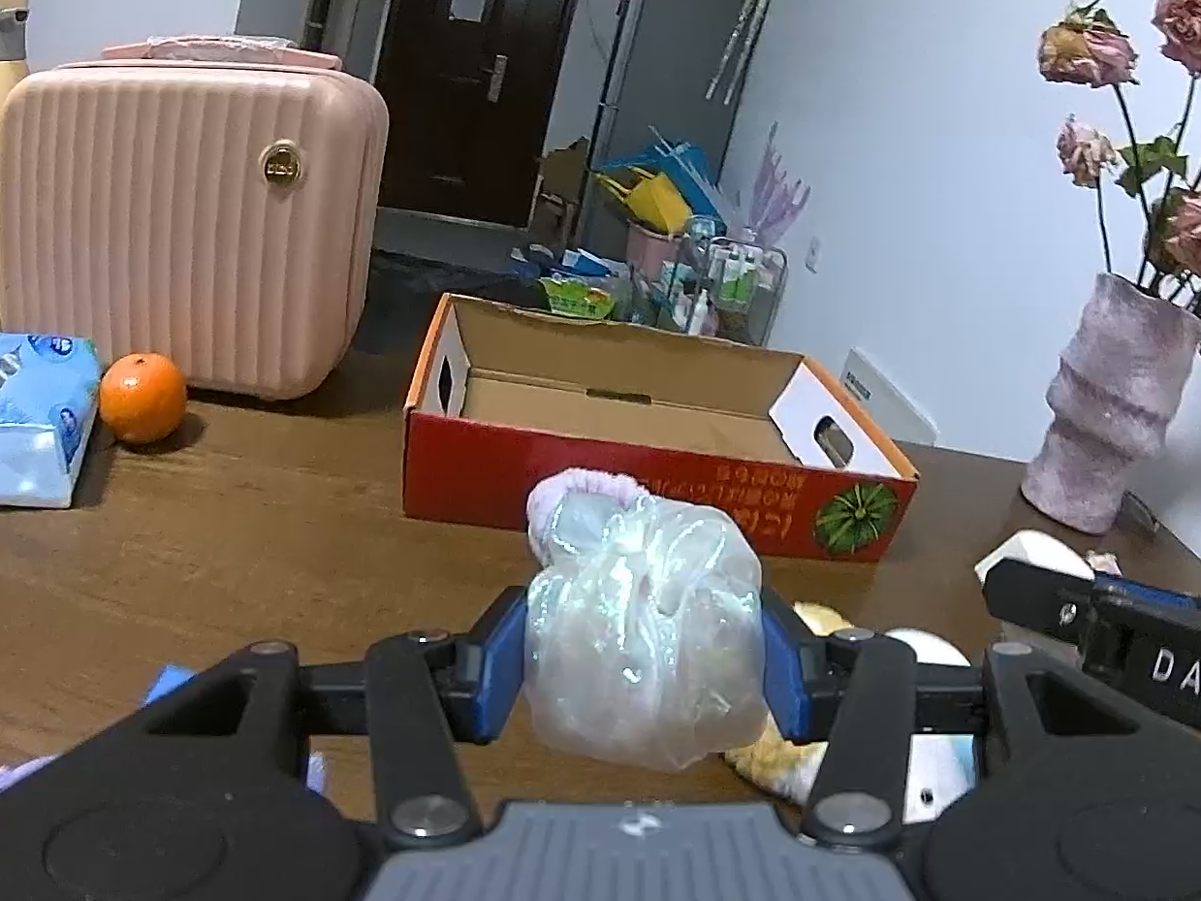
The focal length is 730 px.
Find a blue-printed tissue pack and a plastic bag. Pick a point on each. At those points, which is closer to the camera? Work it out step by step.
Blue-printed tissue pack: at (36, 398), depth ≈ 30.8 cm
Plastic bag: at (645, 652), depth ≈ 12.7 cm
Depths: 12.7 < 30.8
Closer: plastic bag
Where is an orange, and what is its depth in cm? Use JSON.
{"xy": [143, 398], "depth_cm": 37.8}
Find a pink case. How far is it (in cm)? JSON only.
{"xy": [160, 218], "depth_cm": 39.4}
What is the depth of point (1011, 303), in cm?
108.9
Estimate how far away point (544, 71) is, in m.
4.23
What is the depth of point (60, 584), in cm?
27.2
